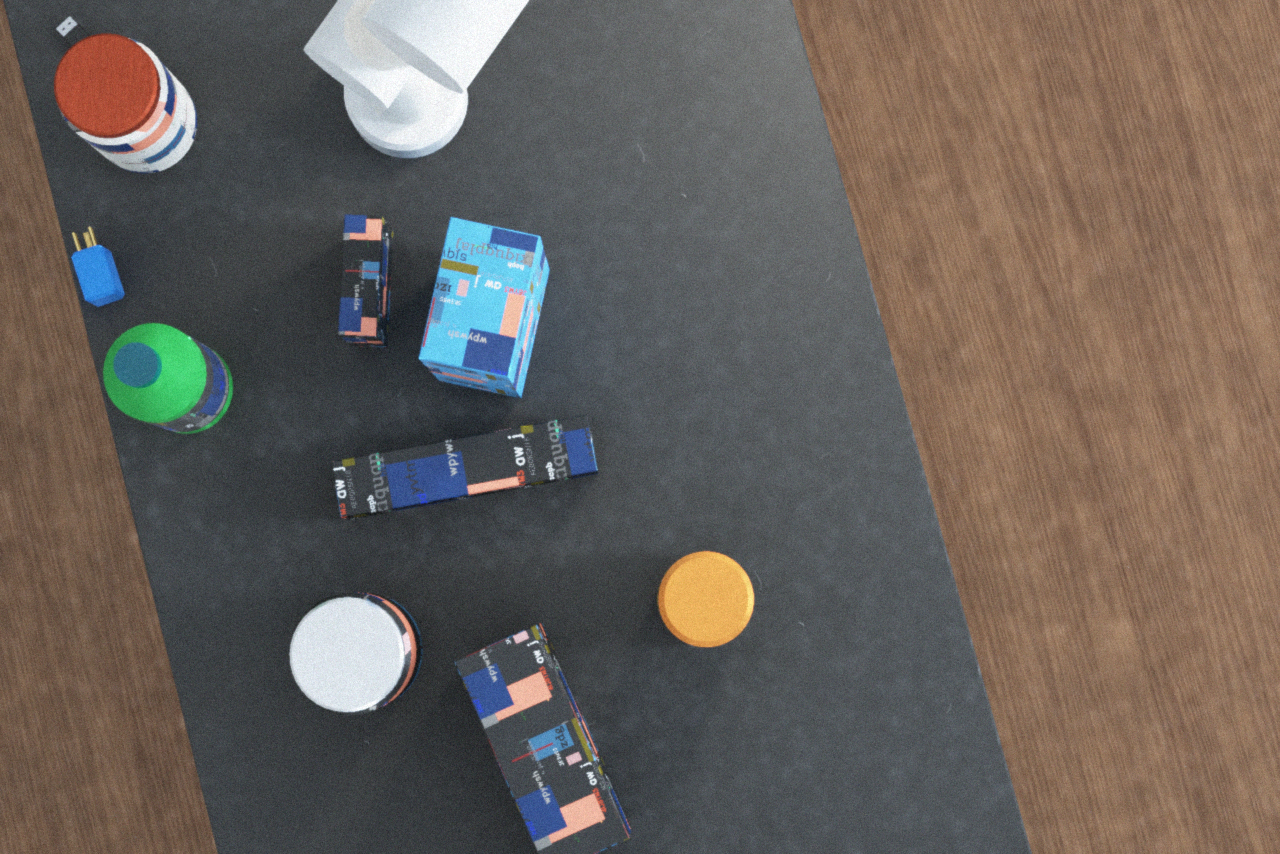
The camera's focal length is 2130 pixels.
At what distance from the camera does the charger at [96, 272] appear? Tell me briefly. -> The charger at [96, 272] has a depth from the camera of 5.2 ft.
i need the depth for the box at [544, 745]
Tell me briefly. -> Along the camera's viewing axis, the box at [544, 745] is 4.9 ft out.
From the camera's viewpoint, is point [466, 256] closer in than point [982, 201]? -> yes
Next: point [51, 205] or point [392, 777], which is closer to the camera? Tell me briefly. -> In the comparison between point [51, 205] and point [392, 777], the closer to the camera is point [392, 777].
